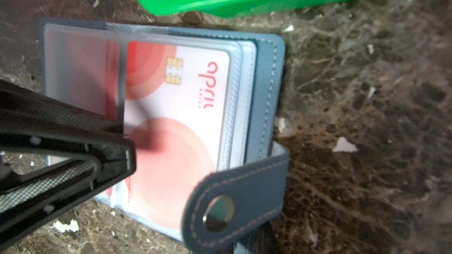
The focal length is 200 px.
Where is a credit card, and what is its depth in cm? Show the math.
Location: (176, 77)
Endpoints: (162, 228), (179, 45)
Apparent size = sqrt((179 - 162)^2 + (228 - 45)^2) = 184 px
Actual size: about 9.1 cm
Distance from the camera = focal length * actual size / apparent size = 200 * 9.1 / 184 = 9.9 cm
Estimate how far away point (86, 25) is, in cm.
12.4
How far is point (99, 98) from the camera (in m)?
0.117
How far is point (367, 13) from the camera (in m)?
0.075
